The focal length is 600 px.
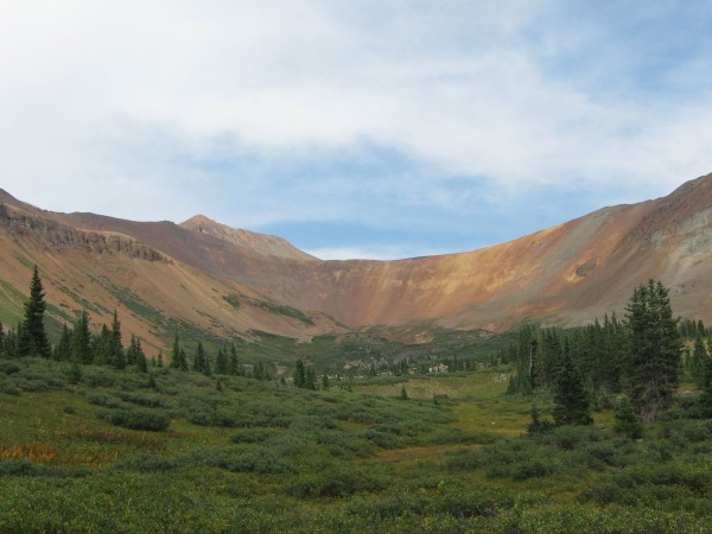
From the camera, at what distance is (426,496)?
22667mm

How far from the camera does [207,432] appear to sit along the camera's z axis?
4209cm

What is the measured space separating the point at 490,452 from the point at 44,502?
2477 centimetres

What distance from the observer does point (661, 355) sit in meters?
53.8

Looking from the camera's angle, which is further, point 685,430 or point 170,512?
point 685,430

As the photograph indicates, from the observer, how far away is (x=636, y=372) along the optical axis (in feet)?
179

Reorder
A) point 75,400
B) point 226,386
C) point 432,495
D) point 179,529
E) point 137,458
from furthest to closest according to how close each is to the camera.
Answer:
1. point 226,386
2. point 75,400
3. point 137,458
4. point 432,495
5. point 179,529

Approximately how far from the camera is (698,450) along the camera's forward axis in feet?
104

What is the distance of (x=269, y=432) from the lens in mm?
42936

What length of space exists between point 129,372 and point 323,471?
43.5 m

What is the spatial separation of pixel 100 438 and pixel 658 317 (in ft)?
157

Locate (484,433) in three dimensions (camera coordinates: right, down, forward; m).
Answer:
(11.43, 14.78, 53.04)

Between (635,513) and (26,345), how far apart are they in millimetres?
70528

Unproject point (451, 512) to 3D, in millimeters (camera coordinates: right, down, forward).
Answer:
(3258, 8336, 20384)

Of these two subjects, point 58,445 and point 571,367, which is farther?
point 571,367

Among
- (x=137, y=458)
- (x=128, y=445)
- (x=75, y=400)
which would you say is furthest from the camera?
(x=75, y=400)

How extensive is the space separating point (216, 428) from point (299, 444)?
841 cm

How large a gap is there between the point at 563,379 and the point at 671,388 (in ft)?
42.6

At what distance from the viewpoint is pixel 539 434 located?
4206 centimetres

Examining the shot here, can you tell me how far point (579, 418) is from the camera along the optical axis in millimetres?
47485

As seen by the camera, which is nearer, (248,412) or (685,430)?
(685,430)

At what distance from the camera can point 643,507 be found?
19491mm

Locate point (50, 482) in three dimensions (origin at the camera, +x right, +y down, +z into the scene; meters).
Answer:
(-10.58, 7.47, 21.16)
